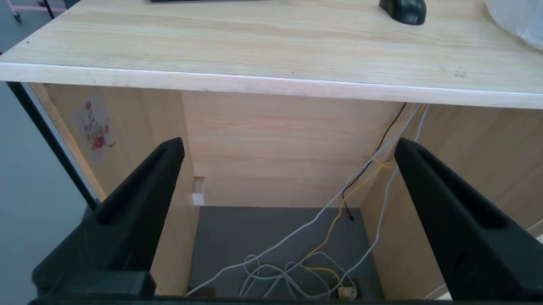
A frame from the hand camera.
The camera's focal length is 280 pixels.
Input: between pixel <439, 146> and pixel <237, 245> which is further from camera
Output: Pixel <237, 245>
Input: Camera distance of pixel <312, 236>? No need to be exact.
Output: 119 centimetres
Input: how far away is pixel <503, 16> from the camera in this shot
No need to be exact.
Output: 42 centimetres
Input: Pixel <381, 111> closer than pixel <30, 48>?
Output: No
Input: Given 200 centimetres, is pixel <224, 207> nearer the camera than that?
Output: Yes
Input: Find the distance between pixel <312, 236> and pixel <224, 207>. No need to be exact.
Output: 40 centimetres
